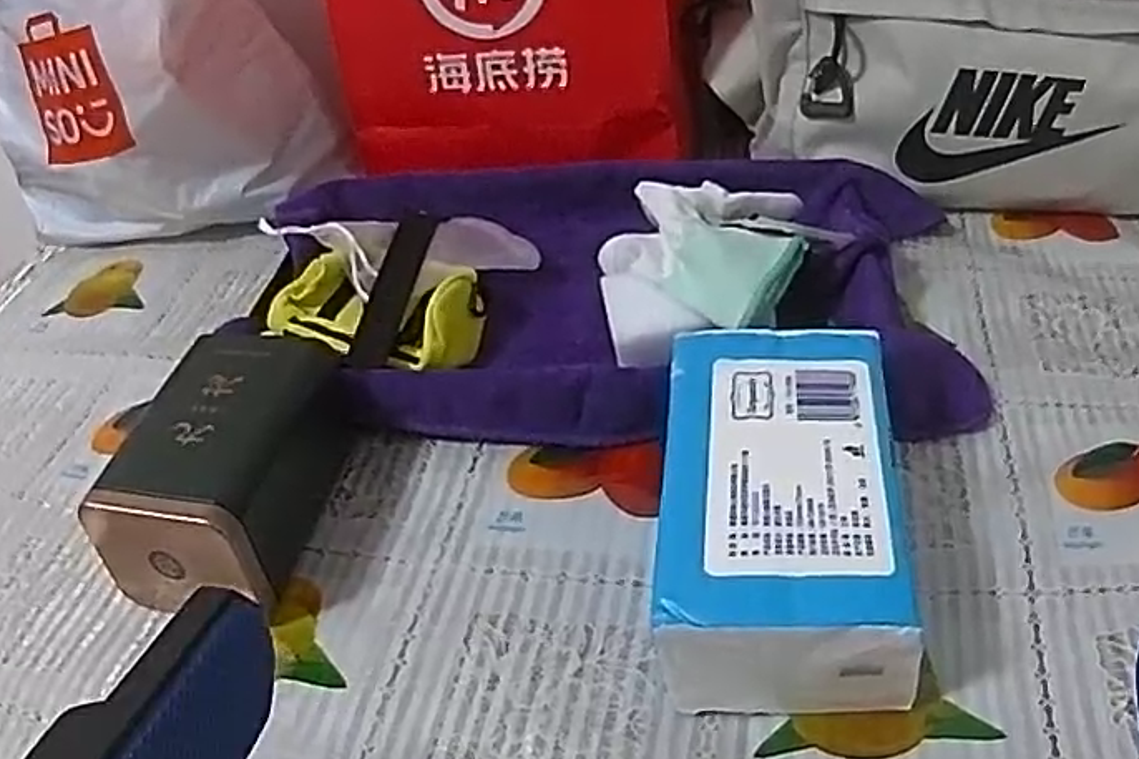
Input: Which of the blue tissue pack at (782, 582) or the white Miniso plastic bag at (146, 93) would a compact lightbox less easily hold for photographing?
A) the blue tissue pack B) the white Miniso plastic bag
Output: B
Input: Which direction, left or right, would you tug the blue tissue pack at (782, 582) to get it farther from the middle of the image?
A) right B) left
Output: A
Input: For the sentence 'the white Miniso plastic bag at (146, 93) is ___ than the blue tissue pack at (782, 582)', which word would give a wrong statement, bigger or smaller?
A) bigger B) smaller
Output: B
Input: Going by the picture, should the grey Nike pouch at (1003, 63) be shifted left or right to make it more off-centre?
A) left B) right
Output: B
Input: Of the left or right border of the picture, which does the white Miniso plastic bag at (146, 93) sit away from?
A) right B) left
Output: A
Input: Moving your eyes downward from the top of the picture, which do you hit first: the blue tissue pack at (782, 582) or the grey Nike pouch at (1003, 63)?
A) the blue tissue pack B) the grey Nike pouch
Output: B
